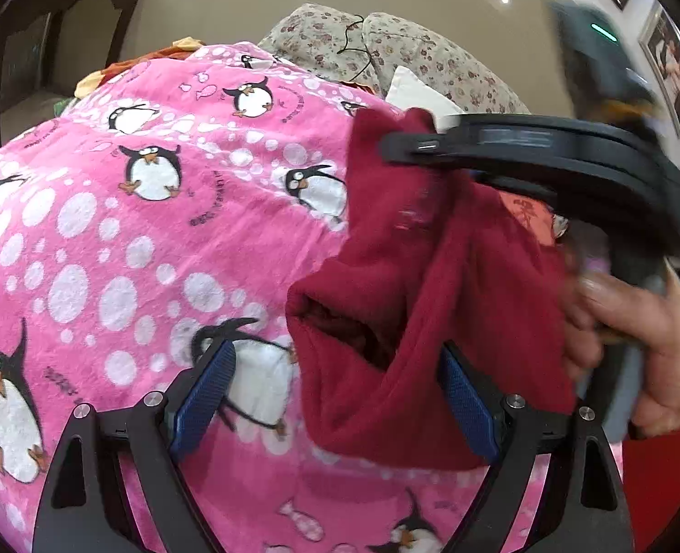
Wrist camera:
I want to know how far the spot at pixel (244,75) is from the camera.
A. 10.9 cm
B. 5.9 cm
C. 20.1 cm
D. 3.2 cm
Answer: C.
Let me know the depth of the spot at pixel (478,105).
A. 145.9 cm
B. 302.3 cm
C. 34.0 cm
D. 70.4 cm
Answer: D.
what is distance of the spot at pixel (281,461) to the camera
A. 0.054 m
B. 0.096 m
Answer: B.
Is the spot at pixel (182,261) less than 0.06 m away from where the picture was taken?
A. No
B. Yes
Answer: A.
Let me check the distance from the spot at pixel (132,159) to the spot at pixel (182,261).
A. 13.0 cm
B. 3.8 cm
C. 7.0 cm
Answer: C.
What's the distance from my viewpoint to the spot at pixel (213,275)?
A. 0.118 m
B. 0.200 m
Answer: A.
